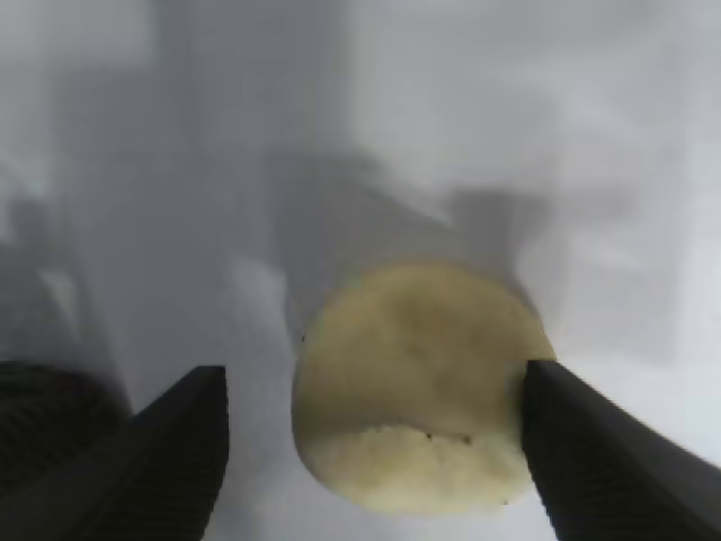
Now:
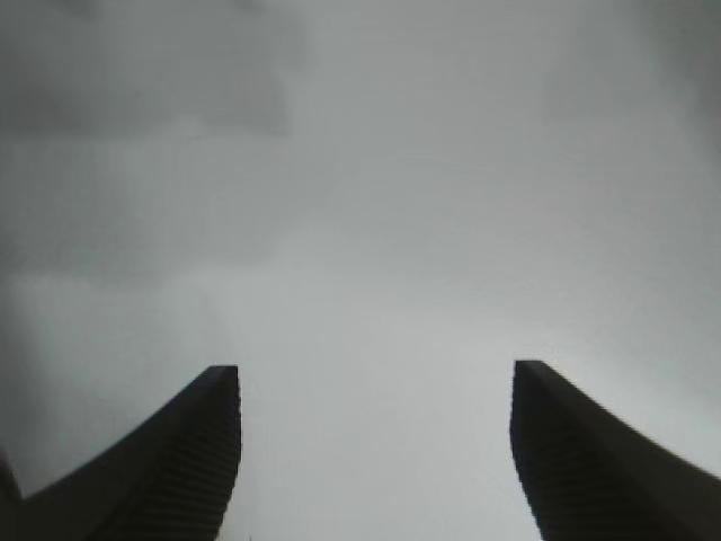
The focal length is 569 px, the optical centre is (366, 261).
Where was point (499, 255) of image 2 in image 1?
out of view
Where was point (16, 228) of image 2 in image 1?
[99, 76]
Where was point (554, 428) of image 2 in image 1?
on the gripper
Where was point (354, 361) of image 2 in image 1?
[680, 389]
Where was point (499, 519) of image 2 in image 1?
out of view
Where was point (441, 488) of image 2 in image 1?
out of view
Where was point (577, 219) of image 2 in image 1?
out of view
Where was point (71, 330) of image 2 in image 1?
[178, 258]
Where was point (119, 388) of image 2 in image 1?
[245, 360]
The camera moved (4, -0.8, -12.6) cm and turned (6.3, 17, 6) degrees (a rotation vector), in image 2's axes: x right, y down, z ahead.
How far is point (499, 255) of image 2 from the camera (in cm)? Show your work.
Same point in image 1: out of view, so can't triangulate
Depth by eye: about 26.6 cm
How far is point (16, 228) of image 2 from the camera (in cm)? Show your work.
Same point in image 1: (99, 76)
Lens distortion: small
With the camera's turn undone = (99, 76) rotated by (-6.3, -17, -6) degrees = (-155, 154)
Parallax in x = -155 - 16 = -171 px
Pixels from centre = -155 - 366 = -521 px
Depth = (focal length * move right - pixels from centre * move ahead) / parallax = (569 * 4 - (-521) * (-12.6)) / (-171) = (2276 - 6564.6) / (-171) = -4288.6 / (-171) = 25.1 cm
